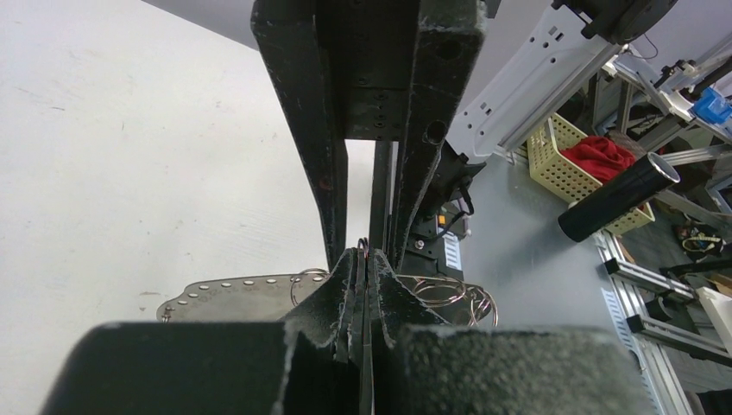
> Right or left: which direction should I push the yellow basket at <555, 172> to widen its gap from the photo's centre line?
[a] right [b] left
a
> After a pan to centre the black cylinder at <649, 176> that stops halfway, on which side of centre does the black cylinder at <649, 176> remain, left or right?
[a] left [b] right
b
